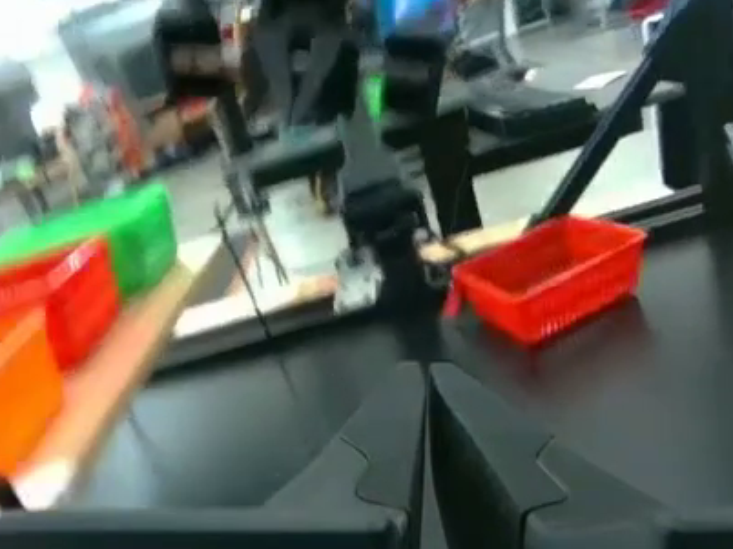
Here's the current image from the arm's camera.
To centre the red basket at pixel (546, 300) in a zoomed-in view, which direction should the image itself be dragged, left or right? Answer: left
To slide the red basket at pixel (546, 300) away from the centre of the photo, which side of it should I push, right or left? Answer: left
